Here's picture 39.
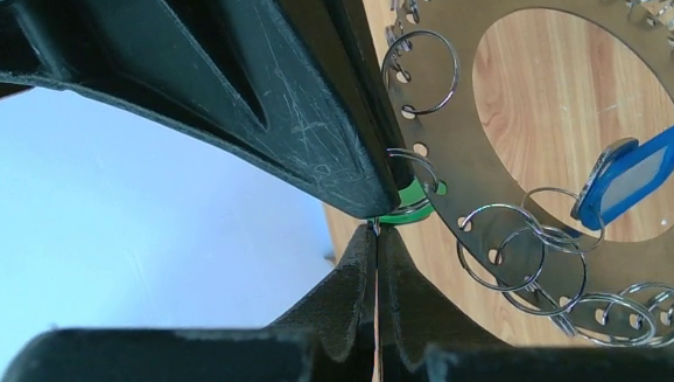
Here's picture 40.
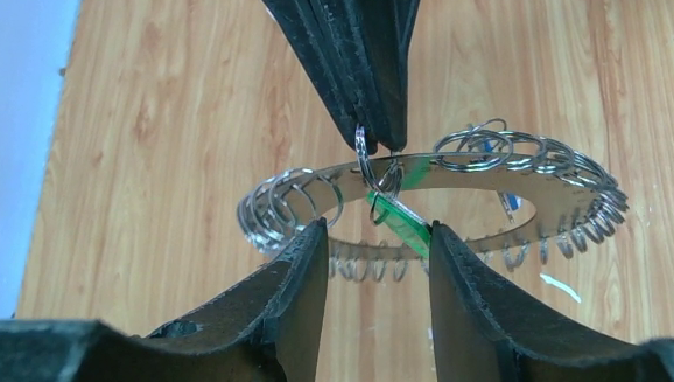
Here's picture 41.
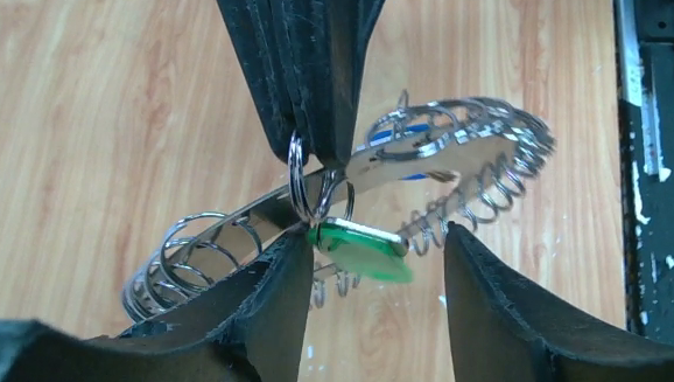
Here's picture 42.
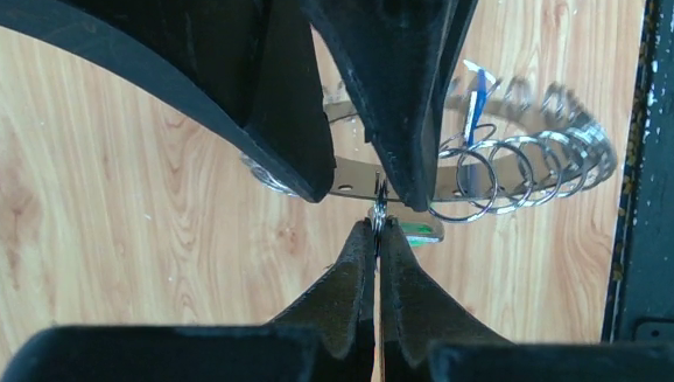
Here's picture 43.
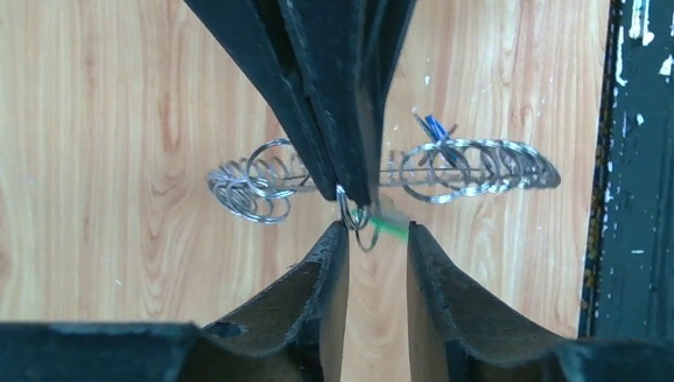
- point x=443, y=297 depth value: 91 mm
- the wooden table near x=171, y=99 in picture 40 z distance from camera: 591 mm
